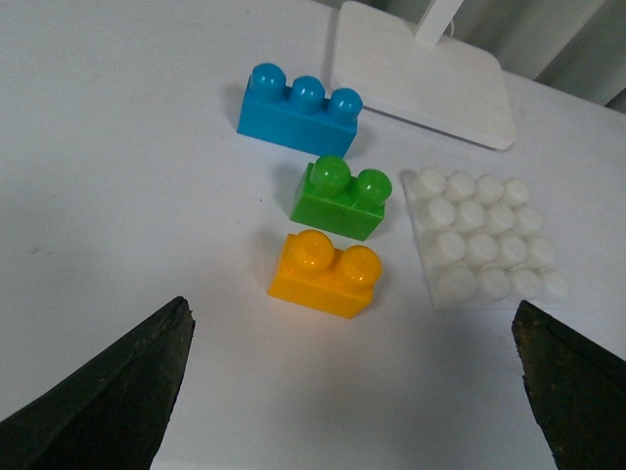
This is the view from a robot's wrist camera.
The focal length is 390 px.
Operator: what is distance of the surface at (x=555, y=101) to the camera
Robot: Around 21.3 in
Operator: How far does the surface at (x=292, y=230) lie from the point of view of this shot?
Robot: Around 11.9 in
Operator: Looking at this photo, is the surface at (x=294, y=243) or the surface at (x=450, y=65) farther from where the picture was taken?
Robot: The surface at (x=450, y=65)
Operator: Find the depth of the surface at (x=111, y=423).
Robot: Around 2.6 in
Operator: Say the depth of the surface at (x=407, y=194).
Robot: Around 13.9 in
